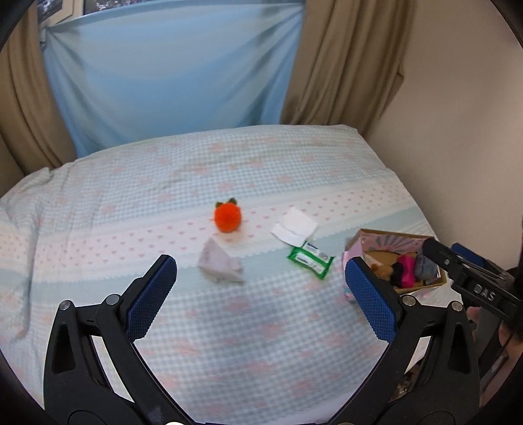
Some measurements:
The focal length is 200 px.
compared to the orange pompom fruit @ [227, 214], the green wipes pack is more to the right in this shot.
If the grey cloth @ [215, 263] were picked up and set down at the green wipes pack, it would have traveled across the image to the right.
